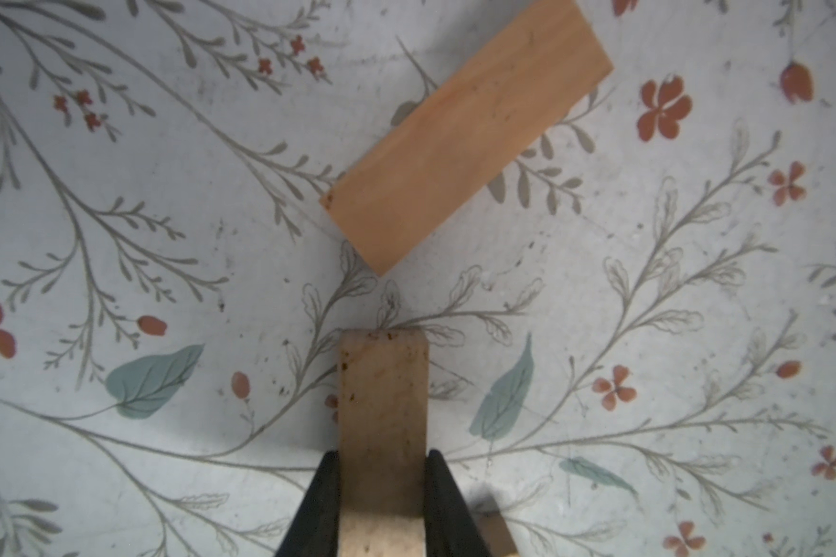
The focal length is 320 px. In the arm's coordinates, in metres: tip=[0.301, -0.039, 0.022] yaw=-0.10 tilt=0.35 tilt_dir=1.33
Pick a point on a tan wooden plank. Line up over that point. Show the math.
Tan wooden plank: at (543, 62)
Where the gripper would land: (380, 466)
Gap right in the image ~ 0.040 m
Gap up in the image ~ 0.102 m
Image right, in the arm's axes = (cos(yaw), sin(yaw)) = (cos(-0.10), sin(-0.10)) = (0.995, -0.100)
Image up, in the arm's axes = (-sin(yaw), cos(yaw)) = (0.100, 0.995)
Move = gap right * image right + gap up * image up = 0.040 * (0.995, -0.100) + 0.102 * (0.100, 0.995) = (0.050, 0.097) m
Goal = tip + move = (0.301, -0.039) + (0.050, 0.097) = (0.351, 0.058) m
Length of the move = sqrt(0.050**2 + 0.097**2) = 0.109 m
Already lined up (within 0.02 m)? 0.109 >= 0.02, so no
